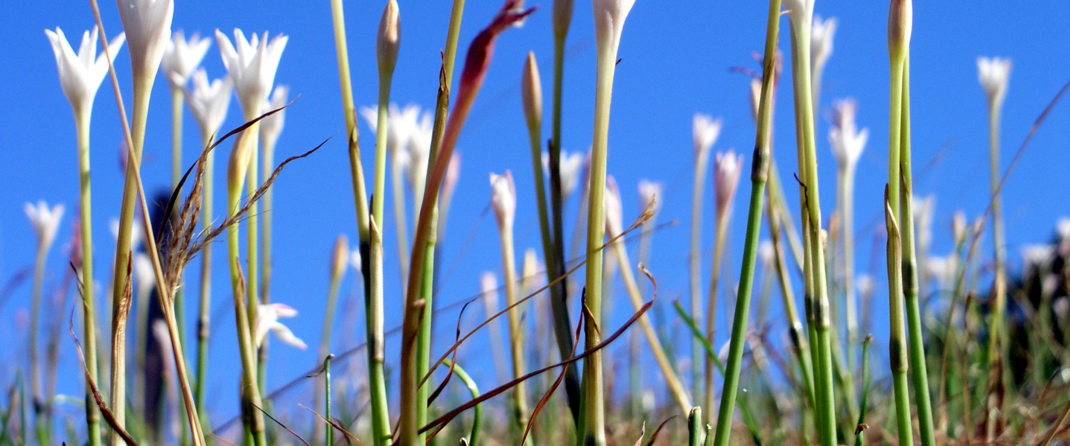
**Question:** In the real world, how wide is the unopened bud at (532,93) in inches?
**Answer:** 0.3

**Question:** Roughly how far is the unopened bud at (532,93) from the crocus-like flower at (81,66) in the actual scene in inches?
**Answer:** 6.9

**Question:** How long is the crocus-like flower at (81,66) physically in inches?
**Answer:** 1.2

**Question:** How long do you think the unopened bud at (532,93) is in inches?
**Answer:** 1.2

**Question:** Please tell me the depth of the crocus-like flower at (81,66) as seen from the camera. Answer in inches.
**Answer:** 17.4

